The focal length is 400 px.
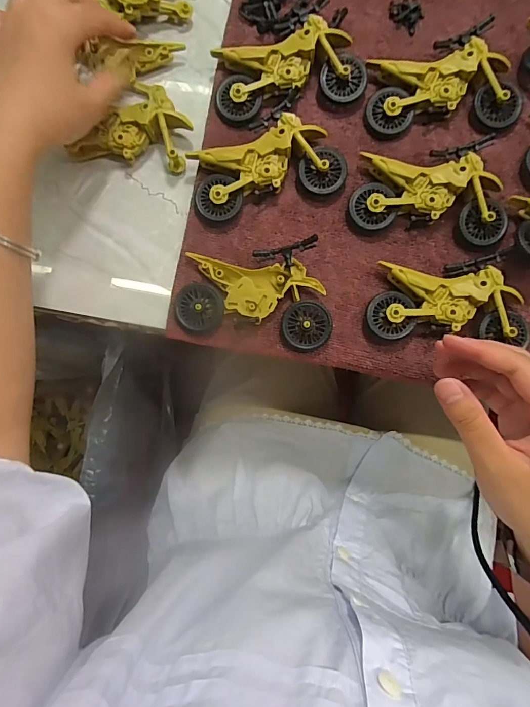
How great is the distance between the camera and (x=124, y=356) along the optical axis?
422 mm

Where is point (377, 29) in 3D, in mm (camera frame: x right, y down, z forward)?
(91, -261, 334)

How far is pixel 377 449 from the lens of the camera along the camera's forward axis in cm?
44.7

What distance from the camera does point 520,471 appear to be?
21.6 centimetres

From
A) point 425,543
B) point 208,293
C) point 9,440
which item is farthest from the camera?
point 425,543

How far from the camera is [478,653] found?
0.707ft

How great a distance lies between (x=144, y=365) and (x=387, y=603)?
359 millimetres

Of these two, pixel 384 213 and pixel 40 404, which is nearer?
pixel 384 213

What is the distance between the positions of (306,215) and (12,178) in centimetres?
20.4

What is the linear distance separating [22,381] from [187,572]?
16.7 cm

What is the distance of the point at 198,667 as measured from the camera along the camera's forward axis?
0.17 meters

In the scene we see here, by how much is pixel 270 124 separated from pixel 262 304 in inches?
5.48

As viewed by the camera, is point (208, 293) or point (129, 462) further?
point (129, 462)

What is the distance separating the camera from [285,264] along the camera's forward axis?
0.997 ft

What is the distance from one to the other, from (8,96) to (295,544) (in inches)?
14.27

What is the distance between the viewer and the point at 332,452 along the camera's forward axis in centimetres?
43.7

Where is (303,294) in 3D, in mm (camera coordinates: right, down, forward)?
(29, -45, 308)

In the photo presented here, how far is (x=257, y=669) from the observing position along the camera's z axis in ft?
0.58

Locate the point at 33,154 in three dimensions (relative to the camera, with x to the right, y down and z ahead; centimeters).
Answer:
(-14.9, -12.8, 25.8)

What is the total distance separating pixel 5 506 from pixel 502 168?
0.41 metres

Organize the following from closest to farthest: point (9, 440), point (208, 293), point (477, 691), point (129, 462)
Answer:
point (477, 691)
point (9, 440)
point (208, 293)
point (129, 462)

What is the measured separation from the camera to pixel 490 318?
11.85 inches

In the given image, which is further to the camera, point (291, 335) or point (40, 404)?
point (40, 404)
